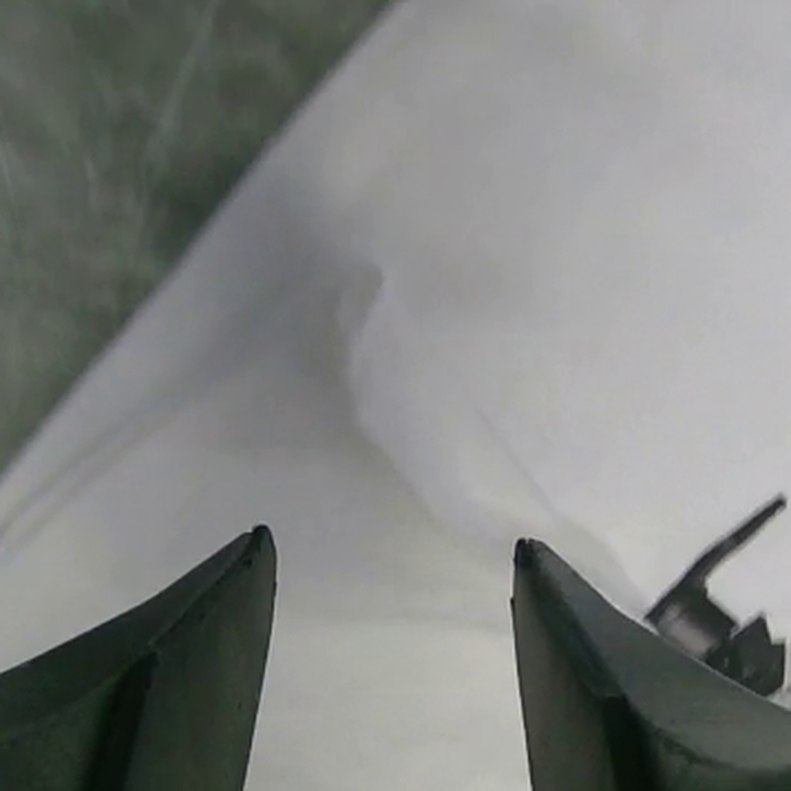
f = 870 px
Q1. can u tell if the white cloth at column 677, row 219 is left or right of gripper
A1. It's right for the white cloth at column 677, row 219.

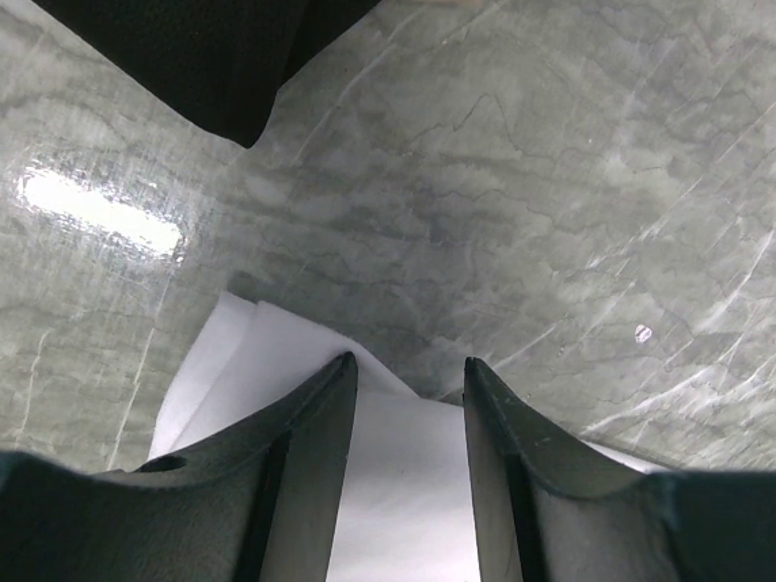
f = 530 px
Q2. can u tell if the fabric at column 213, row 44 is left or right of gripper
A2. It's left for the fabric at column 213, row 44.

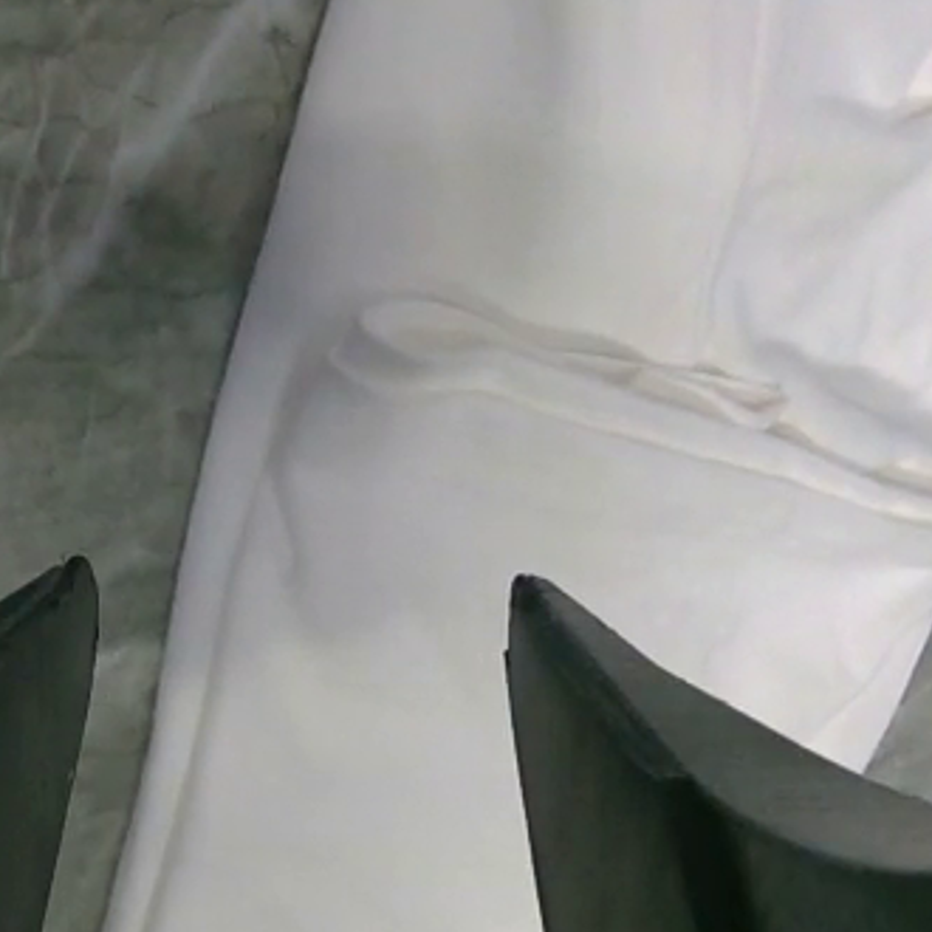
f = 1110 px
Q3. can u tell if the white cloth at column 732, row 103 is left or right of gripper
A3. It's right for the white cloth at column 732, row 103.

